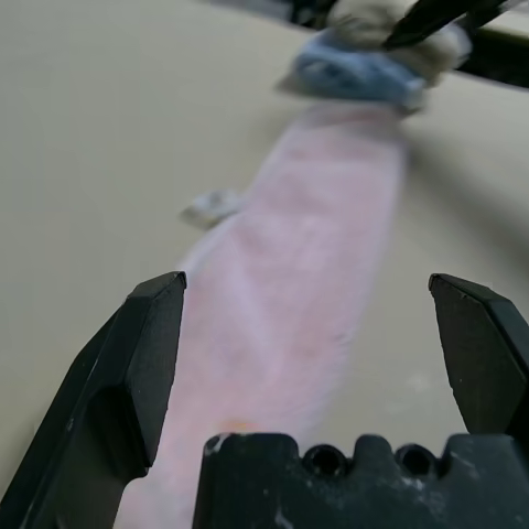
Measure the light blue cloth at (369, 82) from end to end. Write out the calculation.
Physical span ≈ 15.0 cm
Opposite edges: (301, 52), (419, 104)
Apparent span = √((419 − 301)² + (104 − 52)²) = 129 px
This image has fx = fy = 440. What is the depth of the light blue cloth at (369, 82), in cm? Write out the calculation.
Distance = focal length × physical span ÷ apparent span = 440 × 15.0 ÷ 129 = 51.2 cm
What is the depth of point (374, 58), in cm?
50.2
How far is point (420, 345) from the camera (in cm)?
25.2
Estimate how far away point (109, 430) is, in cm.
8.1
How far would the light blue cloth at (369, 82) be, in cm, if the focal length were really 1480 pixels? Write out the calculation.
Distance = focal length × physical span ÷ apparent span = 1480 × 15.0 ÷ 129 = 172.1 cm
